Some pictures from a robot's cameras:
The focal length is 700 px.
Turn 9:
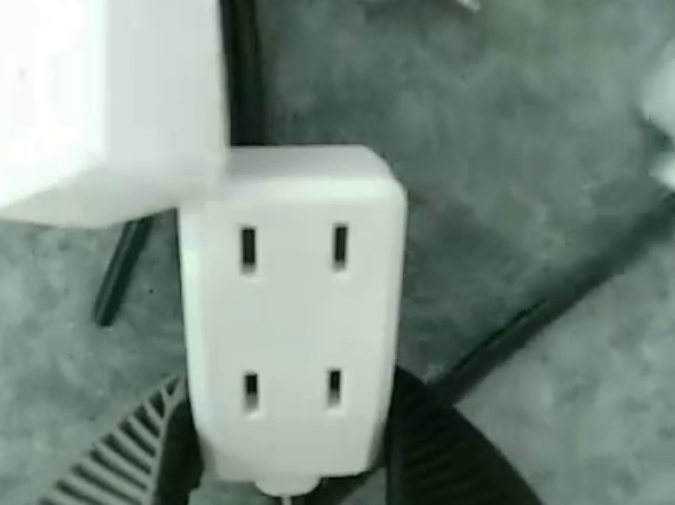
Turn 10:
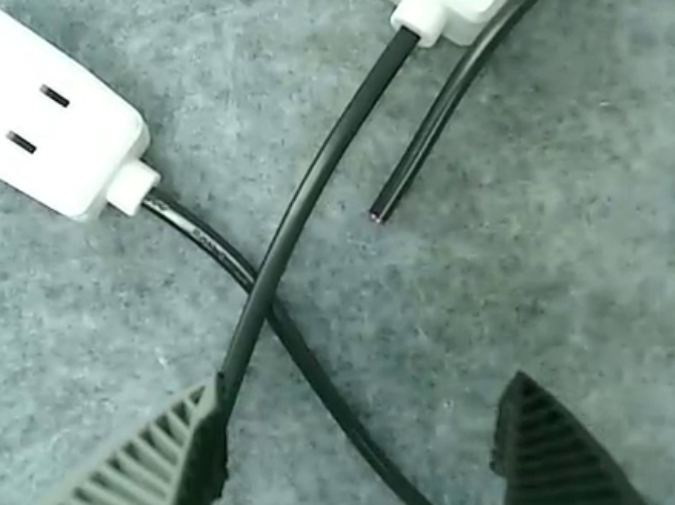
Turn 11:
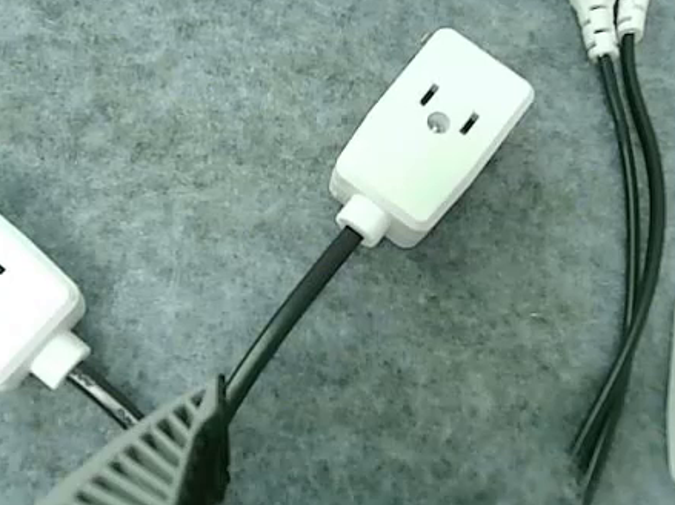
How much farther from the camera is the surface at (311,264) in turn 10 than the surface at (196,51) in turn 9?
56 mm.
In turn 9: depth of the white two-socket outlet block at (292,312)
95 mm.
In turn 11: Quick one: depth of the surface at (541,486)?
162 mm.
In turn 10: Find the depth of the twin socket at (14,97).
120 mm.
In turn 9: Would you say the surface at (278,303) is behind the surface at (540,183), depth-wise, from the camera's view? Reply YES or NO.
NO.
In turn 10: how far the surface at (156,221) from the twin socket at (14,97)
33 mm.
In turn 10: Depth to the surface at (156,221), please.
134 mm.
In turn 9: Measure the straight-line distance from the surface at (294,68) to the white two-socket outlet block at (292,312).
41 mm.
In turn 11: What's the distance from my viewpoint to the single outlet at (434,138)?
154 mm.
